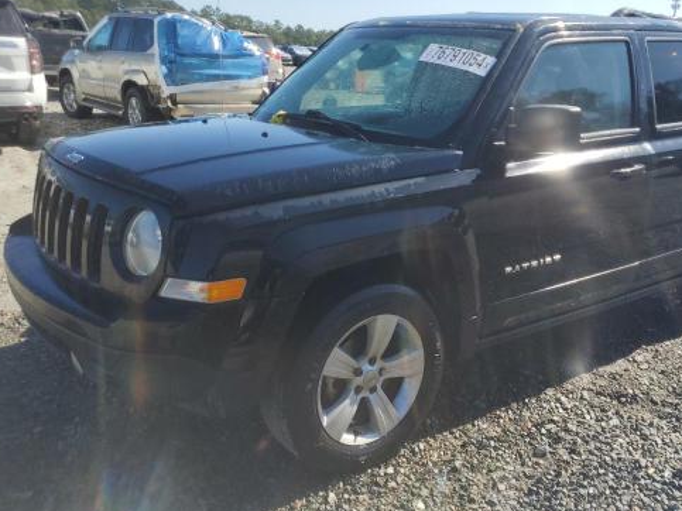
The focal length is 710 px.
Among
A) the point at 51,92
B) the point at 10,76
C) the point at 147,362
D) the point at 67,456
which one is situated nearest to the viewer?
the point at 147,362

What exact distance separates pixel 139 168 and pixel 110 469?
4.09 ft

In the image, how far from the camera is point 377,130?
3.34m

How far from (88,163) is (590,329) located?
10.8 ft

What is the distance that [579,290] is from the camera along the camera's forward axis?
12.0ft

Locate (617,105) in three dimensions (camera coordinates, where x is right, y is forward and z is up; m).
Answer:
(1.48, 3.73, 0.81)

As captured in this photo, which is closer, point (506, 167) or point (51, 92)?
point (506, 167)

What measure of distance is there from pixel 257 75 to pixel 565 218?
834 cm

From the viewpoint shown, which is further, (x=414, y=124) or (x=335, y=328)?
(x=414, y=124)

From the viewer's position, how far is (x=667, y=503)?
2.85m

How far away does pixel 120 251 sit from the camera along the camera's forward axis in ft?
8.61

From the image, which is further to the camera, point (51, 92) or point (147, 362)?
point (51, 92)

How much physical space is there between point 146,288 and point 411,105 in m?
1.58

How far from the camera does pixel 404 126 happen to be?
330 cm

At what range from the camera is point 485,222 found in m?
3.09

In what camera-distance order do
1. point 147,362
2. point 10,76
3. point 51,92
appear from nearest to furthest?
1. point 147,362
2. point 10,76
3. point 51,92

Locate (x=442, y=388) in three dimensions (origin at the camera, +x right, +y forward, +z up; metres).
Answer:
(0.54, 3.75, -0.71)

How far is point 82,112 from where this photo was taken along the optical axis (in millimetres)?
13146

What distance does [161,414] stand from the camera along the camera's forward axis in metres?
3.38

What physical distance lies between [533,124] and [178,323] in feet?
5.56

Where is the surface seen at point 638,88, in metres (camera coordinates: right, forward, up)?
(1.63, 3.80, 0.91)

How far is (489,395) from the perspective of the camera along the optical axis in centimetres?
370

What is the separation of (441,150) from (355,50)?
1.25m
